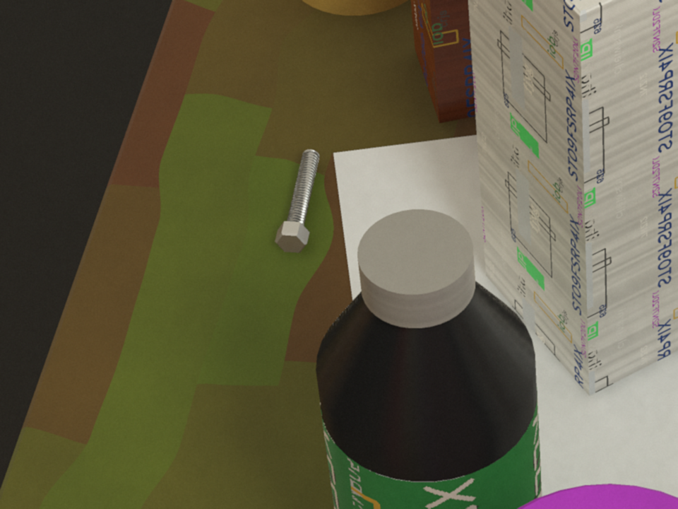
Operator: Of the bottle near 428,379 and the bolt near 294,223, which has the smaller depth?
Robot: bottle
Operator: From this vantage point, how far off is point 465,92? I need it in centimetres. Just the number.
Robot: 94.2
Operator: quick check: point 6,79 or point 460,293 closer to cam?
Robot: point 460,293
